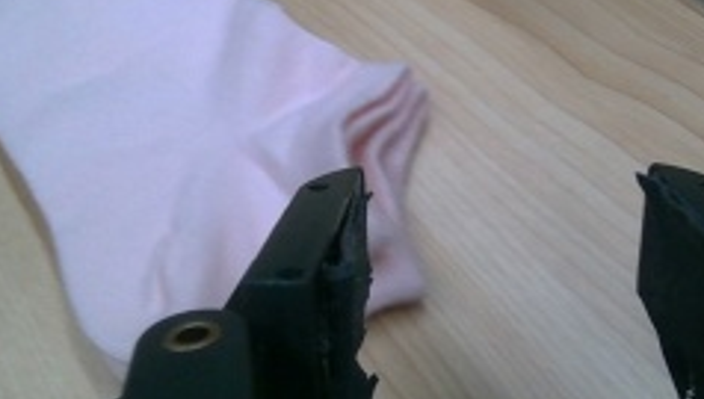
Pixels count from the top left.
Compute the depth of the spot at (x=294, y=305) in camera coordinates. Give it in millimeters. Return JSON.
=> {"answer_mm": 73}
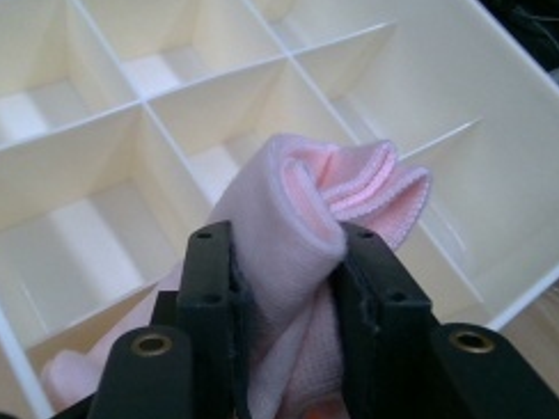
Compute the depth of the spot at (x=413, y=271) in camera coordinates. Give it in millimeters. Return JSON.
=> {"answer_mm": 185}
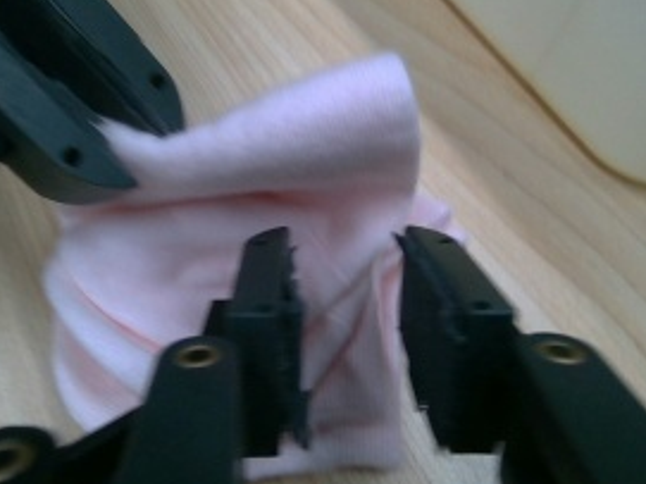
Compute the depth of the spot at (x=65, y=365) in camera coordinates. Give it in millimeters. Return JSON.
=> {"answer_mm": 109}
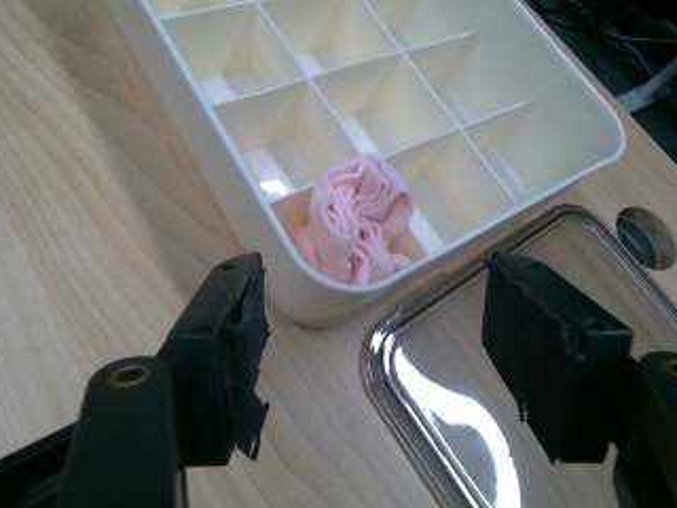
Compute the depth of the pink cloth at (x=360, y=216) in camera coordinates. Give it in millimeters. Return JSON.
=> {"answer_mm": 214}
